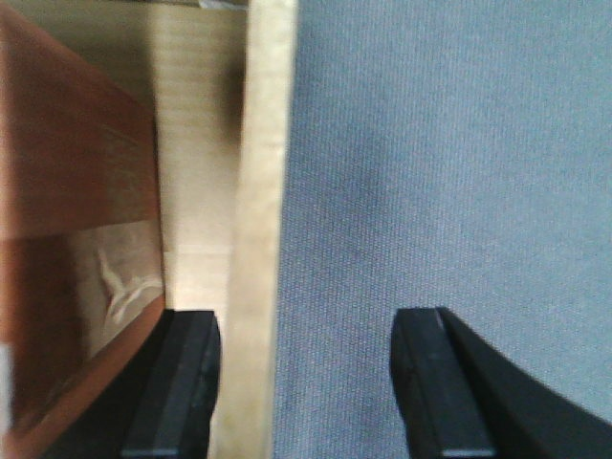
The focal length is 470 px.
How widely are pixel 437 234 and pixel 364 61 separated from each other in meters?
0.104

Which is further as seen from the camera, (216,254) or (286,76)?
(216,254)

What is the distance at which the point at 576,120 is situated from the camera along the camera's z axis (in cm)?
26.4

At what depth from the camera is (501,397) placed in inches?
2.96

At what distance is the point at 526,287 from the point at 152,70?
0.235 metres

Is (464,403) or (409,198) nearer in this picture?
(464,403)

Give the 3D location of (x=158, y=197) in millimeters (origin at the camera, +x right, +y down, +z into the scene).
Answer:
(-76, -9, 244)

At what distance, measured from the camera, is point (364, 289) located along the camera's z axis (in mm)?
267

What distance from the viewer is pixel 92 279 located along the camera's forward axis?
0.144m

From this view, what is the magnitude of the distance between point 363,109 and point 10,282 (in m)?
0.200

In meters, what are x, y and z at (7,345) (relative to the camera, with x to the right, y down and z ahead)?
(-0.063, 0.027, 0.100)

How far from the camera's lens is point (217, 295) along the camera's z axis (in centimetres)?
24.9

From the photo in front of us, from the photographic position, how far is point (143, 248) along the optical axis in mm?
211

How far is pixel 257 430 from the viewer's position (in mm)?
75

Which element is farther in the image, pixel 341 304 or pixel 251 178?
pixel 341 304

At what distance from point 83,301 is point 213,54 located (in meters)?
0.150

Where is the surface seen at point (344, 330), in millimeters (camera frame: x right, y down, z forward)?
(21, 66, 268)

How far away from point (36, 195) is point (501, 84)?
0.236 m

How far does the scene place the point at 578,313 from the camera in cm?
27.2

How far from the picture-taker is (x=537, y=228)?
0.268 m
